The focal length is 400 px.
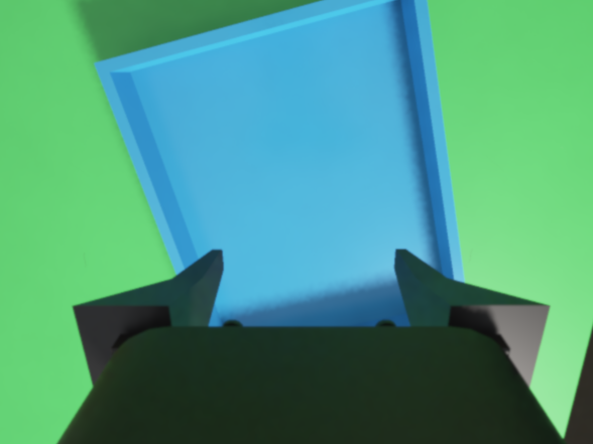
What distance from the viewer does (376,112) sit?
24.4cm

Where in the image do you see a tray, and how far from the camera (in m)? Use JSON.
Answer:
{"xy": [298, 155], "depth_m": 0.255}

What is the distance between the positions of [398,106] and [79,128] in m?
0.200

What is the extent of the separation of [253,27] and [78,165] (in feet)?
0.484

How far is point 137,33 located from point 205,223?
4.80 inches

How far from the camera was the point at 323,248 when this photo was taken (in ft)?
0.911

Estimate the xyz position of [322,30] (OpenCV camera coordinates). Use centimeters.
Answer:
(1.5, -11.0, 22.8)

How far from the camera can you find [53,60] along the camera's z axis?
23.9cm

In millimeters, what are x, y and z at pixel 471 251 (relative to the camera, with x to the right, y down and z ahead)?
(122, 20, 280)

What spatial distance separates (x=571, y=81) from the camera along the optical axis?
238 millimetres

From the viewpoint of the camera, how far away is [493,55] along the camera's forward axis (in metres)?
0.234

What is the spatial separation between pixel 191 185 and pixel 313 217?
83 millimetres

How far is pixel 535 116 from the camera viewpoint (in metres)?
0.246

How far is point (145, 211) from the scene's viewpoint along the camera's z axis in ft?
0.897

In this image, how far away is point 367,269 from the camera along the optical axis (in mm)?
283
